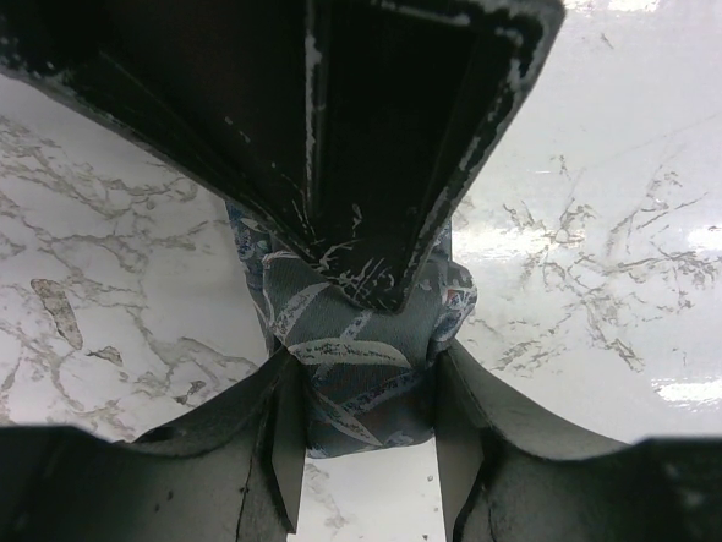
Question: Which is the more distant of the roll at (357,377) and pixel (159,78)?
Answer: The farther one is the roll at (357,377).

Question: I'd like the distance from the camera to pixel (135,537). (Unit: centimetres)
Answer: The depth is 4.2 cm.

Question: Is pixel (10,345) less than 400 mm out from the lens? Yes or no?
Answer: yes

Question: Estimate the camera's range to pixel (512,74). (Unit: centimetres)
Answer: I'd estimate 5.2 cm.

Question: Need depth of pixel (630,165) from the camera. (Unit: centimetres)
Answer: Somewhere near 15.5 cm.

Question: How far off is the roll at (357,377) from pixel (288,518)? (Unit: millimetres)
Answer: My estimate is 37 mm.

